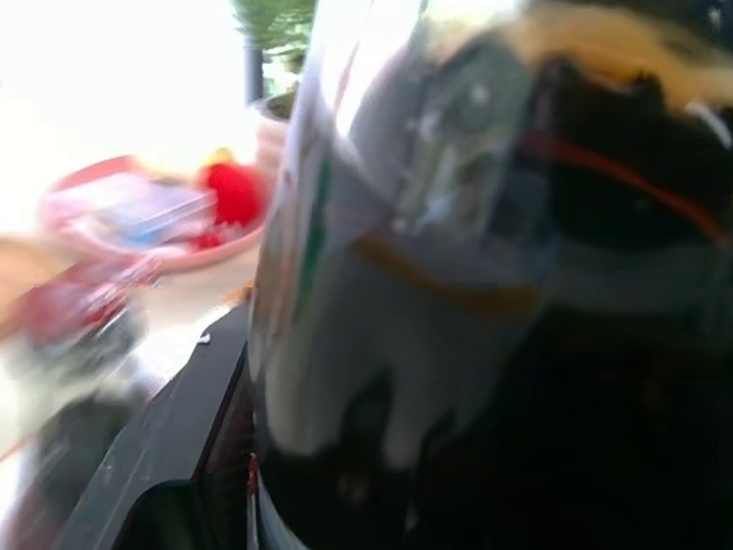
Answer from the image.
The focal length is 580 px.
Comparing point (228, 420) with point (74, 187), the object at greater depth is point (74, 187).
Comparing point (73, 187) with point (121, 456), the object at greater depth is point (73, 187).
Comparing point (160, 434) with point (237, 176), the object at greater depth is point (237, 176).
